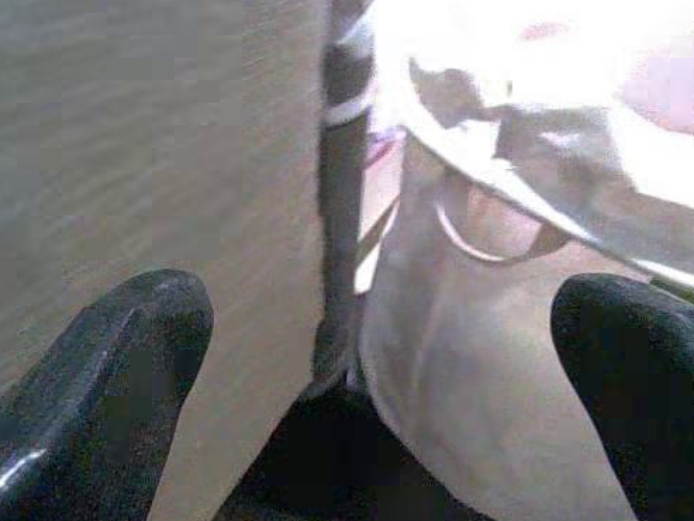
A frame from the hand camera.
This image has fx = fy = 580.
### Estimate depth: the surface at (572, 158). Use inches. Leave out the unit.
10.3

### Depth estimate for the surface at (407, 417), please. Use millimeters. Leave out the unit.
515

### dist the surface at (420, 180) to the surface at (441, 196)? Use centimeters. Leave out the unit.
2.8

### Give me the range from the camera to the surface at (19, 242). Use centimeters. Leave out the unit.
11.0

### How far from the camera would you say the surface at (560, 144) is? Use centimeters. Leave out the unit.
26.5

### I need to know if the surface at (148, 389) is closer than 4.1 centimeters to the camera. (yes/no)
no

